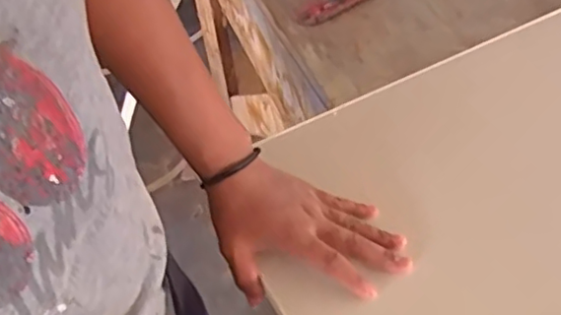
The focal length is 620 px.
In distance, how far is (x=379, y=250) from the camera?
19.33 inches

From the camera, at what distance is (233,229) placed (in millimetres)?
489

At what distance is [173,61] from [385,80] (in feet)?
1.06

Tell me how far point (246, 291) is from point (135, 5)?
23.9 centimetres

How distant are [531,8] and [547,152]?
19.2 cm

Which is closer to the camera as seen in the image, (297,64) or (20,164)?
(20,164)

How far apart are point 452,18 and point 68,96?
62.4 cm

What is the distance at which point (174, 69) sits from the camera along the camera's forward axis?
1.563 ft

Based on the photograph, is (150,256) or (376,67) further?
(376,67)

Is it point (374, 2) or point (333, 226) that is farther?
point (374, 2)

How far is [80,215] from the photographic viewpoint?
32.0 centimetres

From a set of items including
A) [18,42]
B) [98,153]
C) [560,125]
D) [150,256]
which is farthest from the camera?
[560,125]

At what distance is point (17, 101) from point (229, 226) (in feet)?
0.79

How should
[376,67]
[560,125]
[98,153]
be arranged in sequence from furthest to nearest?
1. [560,125]
2. [376,67]
3. [98,153]

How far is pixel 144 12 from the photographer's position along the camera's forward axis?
0.47 m

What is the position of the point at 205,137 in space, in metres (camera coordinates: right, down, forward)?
(-0.057, -0.015, 0.484)

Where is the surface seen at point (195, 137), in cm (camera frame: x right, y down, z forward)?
(-6.5, -1.5, 48.6)

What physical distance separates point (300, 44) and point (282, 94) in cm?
15.1

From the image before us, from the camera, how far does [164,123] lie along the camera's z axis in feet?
1.61

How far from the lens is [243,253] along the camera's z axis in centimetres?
49.5

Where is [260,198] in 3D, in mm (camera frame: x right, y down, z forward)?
(-15, 32, 485)

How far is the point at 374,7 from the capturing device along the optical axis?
82.4cm

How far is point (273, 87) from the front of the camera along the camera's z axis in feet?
3.12
